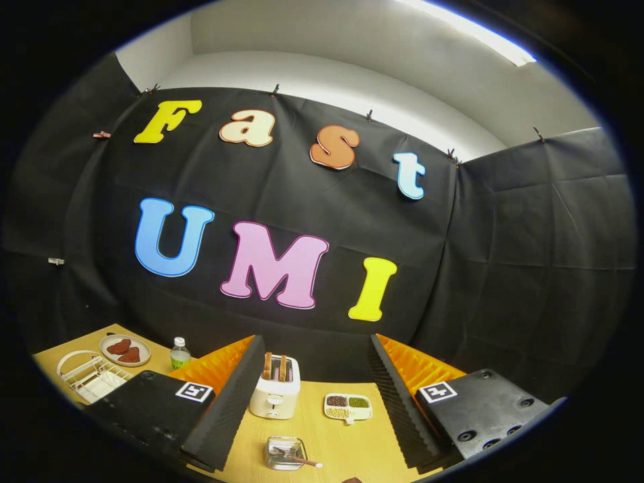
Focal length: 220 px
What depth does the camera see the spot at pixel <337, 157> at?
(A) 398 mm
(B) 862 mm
(B) 862 mm
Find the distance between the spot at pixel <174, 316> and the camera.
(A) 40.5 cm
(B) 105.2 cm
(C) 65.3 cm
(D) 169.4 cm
(C) 65.3 cm
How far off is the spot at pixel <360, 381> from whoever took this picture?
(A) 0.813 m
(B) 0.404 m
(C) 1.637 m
(A) 0.813 m
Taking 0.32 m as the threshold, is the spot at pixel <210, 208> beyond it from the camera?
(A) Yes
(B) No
(A) Yes
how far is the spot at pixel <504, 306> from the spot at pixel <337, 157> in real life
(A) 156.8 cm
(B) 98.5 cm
(B) 98.5 cm
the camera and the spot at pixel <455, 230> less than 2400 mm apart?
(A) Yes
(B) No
(A) Yes
